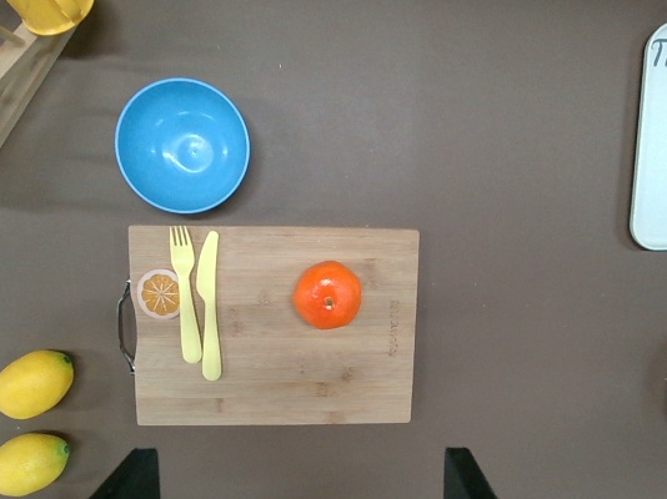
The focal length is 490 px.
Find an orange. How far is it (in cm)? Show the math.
Position in the image: (327, 290)
Endpoints: (298, 280), (358, 310)
Apparent span = √((358 - 298)² + (310 - 280)²) = 67 px
Actual span ≈ 7.1 cm
Distance = focal length × actual span / apparent span = 490 × 7.1 / 67 = 51.9 cm
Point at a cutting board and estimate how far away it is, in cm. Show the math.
Position in the image: (292, 373)
Endpoints: (136, 325), (414, 325)
Apparent span = 414 - 136 = 278 px
Actual span ≈ 32.1 cm
Distance = focal length × actual span / apparent span = 490 × 32.1 / 278 = 56.6 cm
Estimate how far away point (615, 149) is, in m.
0.578
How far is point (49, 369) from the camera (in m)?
0.523
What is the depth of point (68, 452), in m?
0.558
